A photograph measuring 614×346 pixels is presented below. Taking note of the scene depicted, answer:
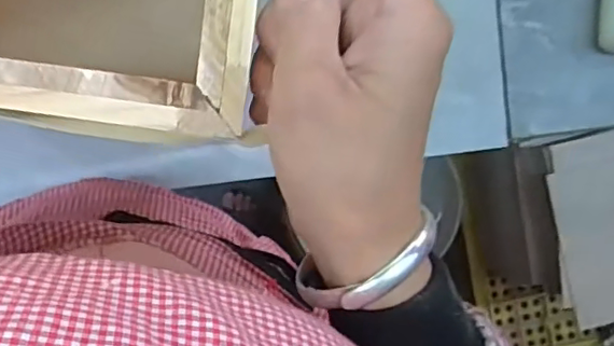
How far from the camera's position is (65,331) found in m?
0.152

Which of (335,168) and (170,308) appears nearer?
(170,308)

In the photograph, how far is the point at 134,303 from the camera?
18.0 cm

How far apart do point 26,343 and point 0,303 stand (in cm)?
2.0

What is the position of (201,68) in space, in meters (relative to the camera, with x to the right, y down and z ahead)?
(-0.040, -0.038, 0.231)

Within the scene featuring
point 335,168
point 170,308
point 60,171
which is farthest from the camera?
point 60,171

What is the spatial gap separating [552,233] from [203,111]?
638 millimetres

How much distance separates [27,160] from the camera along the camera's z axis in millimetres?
581

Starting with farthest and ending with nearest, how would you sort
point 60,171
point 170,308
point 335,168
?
1. point 60,171
2. point 335,168
3. point 170,308

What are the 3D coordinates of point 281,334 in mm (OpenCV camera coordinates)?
(-9, 54, 201)

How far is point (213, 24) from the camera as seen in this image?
0.759ft

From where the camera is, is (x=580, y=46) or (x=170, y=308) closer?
(x=170, y=308)

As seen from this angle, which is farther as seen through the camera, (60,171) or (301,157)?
(60,171)

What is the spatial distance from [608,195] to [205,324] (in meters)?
0.726

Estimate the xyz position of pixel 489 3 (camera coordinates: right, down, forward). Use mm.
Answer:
(169, -157, 632)

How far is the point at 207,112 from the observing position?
0.759 feet

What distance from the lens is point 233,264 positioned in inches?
12.46

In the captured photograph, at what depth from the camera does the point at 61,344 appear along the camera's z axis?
0.146 m

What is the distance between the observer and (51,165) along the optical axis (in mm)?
585

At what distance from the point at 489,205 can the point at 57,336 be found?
34.09 inches

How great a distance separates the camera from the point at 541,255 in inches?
31.33

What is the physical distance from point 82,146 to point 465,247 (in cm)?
66.0

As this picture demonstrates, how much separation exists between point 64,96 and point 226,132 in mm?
62
